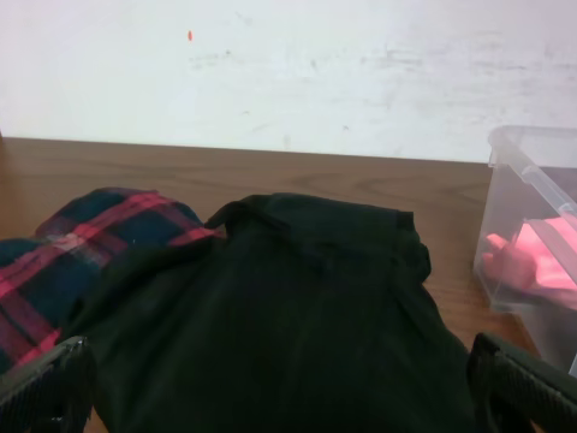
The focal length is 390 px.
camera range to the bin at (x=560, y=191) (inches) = 9.4
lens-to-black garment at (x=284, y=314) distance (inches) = 10.5
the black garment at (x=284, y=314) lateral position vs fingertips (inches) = right: 0.3
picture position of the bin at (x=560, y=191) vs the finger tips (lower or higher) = higher
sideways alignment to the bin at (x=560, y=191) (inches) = right: 7.0
